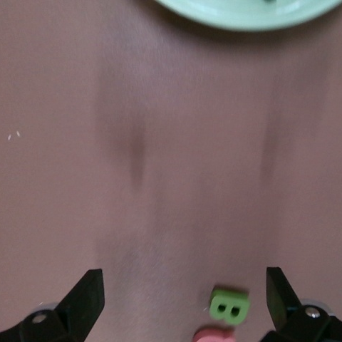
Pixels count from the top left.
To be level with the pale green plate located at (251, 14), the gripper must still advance 1.9 cm.
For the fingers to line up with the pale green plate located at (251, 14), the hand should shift 4.0 cm right.
